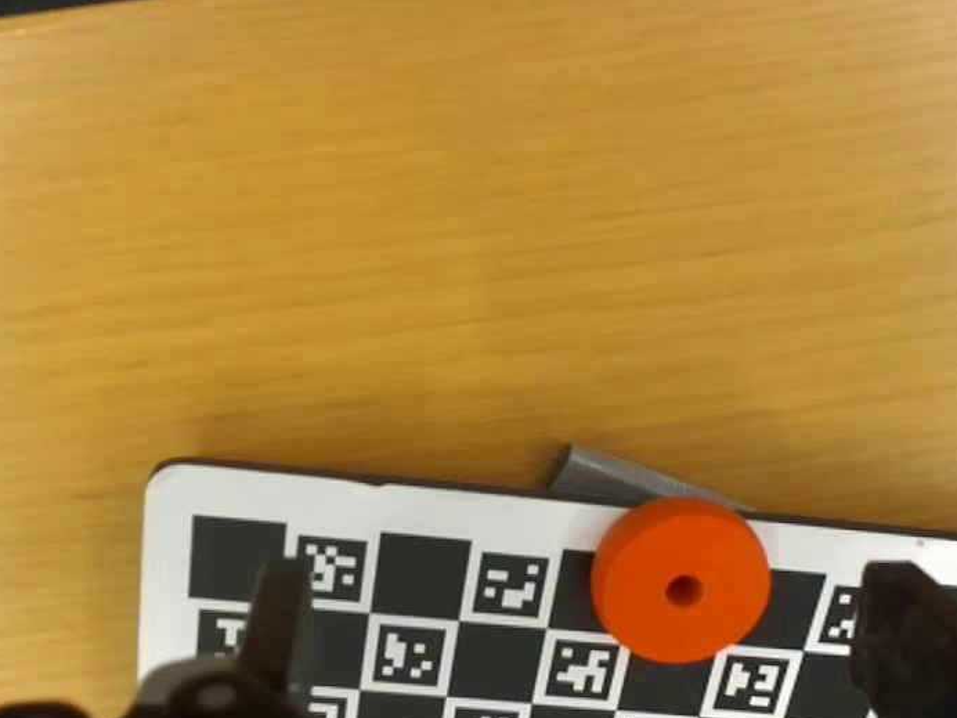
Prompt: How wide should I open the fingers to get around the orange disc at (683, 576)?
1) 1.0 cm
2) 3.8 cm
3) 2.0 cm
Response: 2

